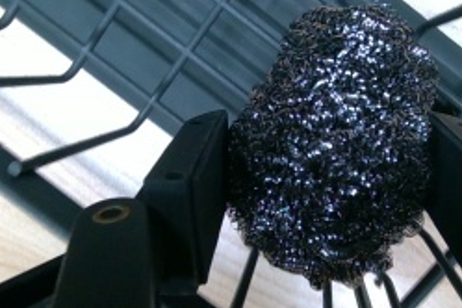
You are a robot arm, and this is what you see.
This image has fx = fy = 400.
**Question:** Dragging the scourer to the left in the image: toward the centre or away from the centre?
**Answer:** Toward the centre.

**Question:** Suppose the picture is rotated 270 degrees counterclockwise. Is the basket at column 132, row 8 then in the top or bottom half?
**Answer:** Top.

